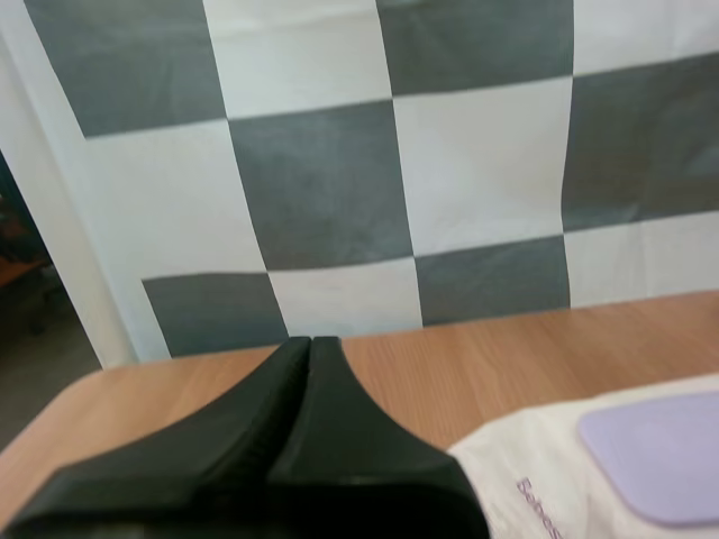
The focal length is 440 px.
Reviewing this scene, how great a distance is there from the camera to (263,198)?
1.495ft

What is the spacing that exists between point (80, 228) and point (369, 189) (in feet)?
1.090

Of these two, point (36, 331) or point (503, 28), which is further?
point (36, 331)

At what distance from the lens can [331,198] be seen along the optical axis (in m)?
0.452

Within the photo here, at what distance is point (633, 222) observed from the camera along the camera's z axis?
45.4cm

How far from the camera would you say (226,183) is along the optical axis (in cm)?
45.4

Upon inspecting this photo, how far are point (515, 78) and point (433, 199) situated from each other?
0.439 feet

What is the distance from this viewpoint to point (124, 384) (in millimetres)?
532

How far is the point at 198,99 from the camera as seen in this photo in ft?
1.419

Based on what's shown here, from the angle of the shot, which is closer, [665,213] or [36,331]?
[665,213]

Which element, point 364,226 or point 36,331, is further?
point 36,331

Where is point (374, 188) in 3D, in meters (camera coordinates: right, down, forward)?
(0.007, -0.082, 0.447)

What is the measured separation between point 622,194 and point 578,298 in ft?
0.414

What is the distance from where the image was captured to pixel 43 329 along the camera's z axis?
1918mm

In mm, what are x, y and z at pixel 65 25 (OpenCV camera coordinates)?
(-281, -226, 403)

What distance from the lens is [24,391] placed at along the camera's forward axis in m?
1.469

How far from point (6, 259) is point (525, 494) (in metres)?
2.402
